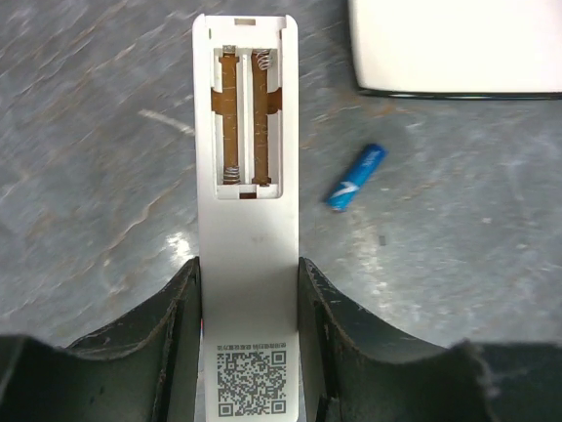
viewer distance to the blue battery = 20.7 cm
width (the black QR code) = 2.5 cm
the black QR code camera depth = 13.9 cm
